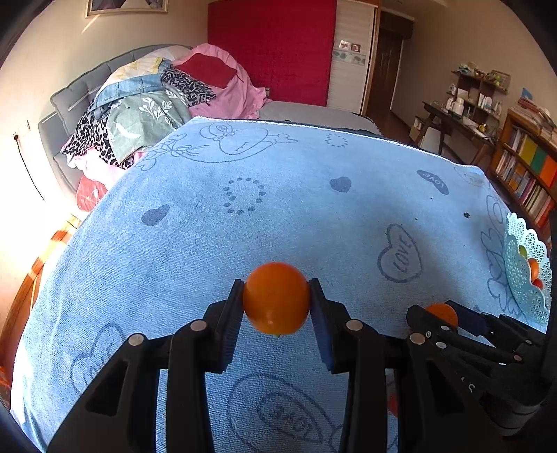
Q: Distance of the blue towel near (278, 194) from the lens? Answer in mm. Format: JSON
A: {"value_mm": 249}
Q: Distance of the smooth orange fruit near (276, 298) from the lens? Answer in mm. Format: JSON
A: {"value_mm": 102}
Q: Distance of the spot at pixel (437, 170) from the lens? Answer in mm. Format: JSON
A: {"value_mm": 355}
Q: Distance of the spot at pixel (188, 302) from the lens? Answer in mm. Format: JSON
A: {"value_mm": 152}
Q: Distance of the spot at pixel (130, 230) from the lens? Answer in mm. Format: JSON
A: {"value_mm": 195}
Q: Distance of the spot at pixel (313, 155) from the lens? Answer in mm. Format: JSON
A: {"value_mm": 324}
